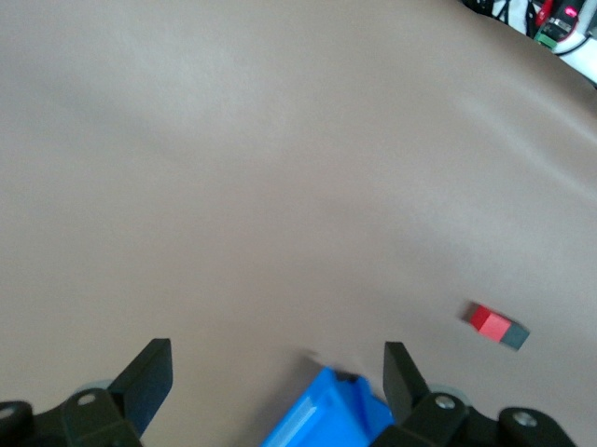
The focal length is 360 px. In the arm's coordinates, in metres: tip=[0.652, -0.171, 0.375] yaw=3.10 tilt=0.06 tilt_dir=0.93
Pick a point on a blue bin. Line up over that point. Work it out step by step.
Blue bin: at (351, 413)
Going straight down, the gripper lands at: (303, 235)
Error right in the image ≈ 0.059 m
Error up in the image ≈ -0.217 m
Image right, in the arm's axes = (cos(yaw), sin(yaw)) = (cos(3.10), sin(3.10)) = (-0.999, 0.042)
Image up, in the arm's axes = (-sin(yaw), cos(yaw)) = (-0.042, -0.999)
Move = error right × image right + error up × image up = 0.059 × (-0.999, 0.042) + (-0.217) × (-0.042, -0.999) = (-0.050, 0.219) m
New position = tip + move = (0.652, -0.171) + (-0.050, 0.219) = (0.602, 0.048) m
Length of the move = √((-0.050)² + 0.219²) = 0.225 m
Lined up to begin with (within 0.02 m)? 0.225 ≥ 0.02, so no
